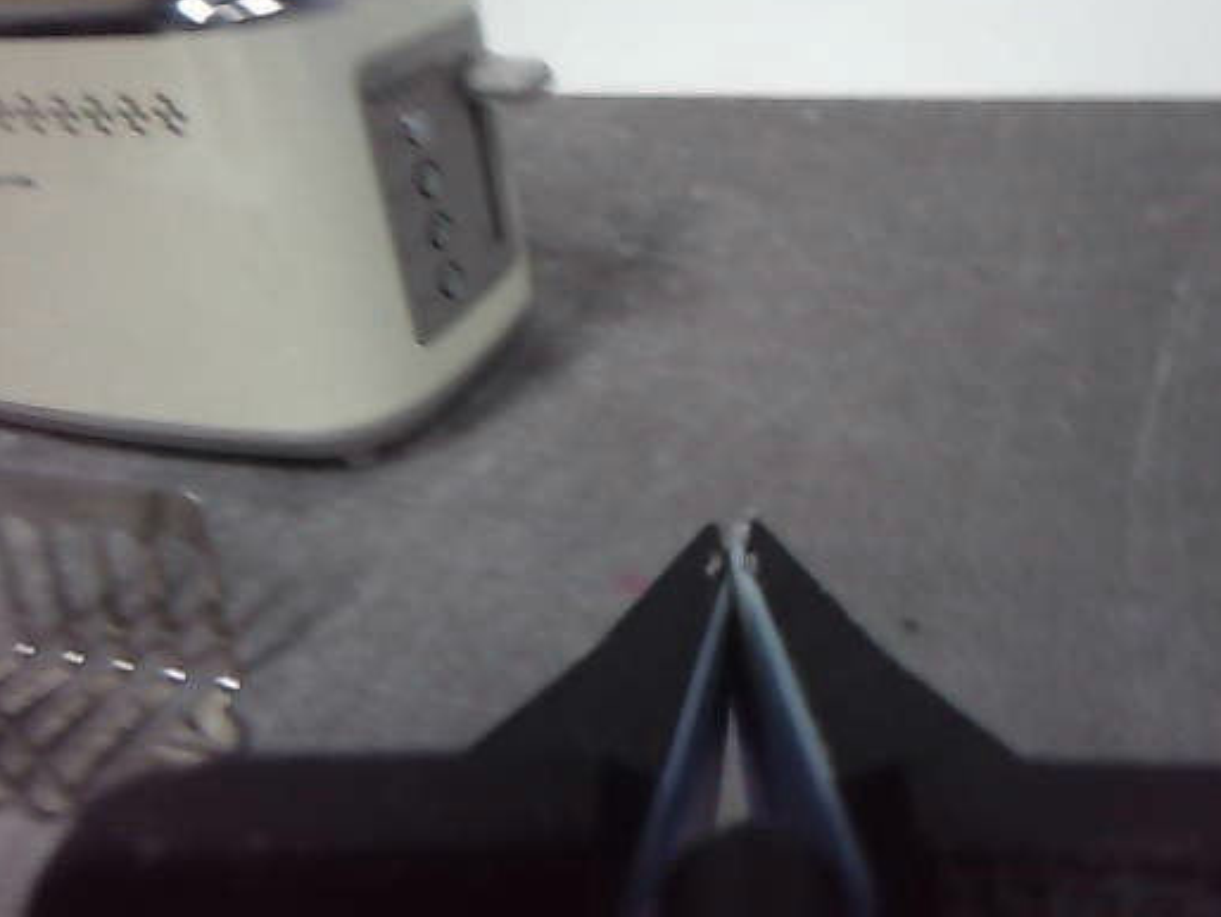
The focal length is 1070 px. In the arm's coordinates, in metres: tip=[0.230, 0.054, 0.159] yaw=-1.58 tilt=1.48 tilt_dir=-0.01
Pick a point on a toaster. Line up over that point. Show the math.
Toaster: at (217, 229)
Spot straight below the gripper: below the image
Offset right in the image ≈ -0.171 m
Offset up in the image ≈ 0.237 m
Image right, in the arm's axes = (cos(yaw), sin(yaw)) = (cos(-1.58), sin(-1.58)) = (-0.009, -1.000)
Image up, in the arm's axes = (-sin(yaw), cos(yaw)) = (1.000, -0.009)
Move = offset right × image right + offset up × image up = -0.171 × (-0.009, -1.000) + 0.237 × (1.000, -0.009) = (0.239, 0.169) m
Goal = tip + move = (0.230, 0.054) + (0.239, 0.169) = (0.469, 0.223) m
Distance to move = √(0.239² + 0.169²) = 0.293 m
Already lined up (within 0.02 m)? 0.293 ≥ 0.02, so no
